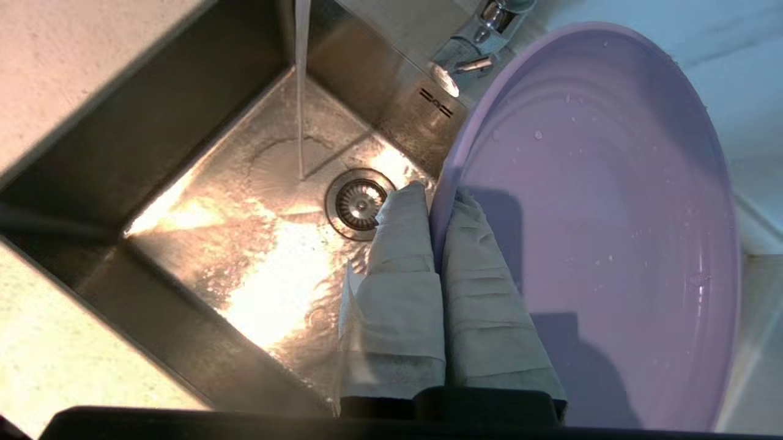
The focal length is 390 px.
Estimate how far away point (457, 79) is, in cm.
40.2
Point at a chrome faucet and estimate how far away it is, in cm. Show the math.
Location: (466, 57)
Opposite edges: (466, 23), (498, 51)
Apparent size = sqrt((498 - 466)^2 + (51 - 23)^2) = 43 px
Physical size ≈ 4.3 cm
Depth = focal length * physical size / apparent size = 390 * 4.3 / 43 = 39.0 cm
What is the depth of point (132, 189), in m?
0.52
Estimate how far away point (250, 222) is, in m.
0.61
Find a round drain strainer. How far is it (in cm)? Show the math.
Location: (359, 188)
Opposite edges: (341, 233), (369, 169)
Apparent size = sqrt((369 - 341)^2 + (233 - 169)^2) = 70 px
Physical size ≈ 11.7 cm
Depth = focal length * physical size / apparent size = 390 * 11.7 / 70 = 65.2 cm
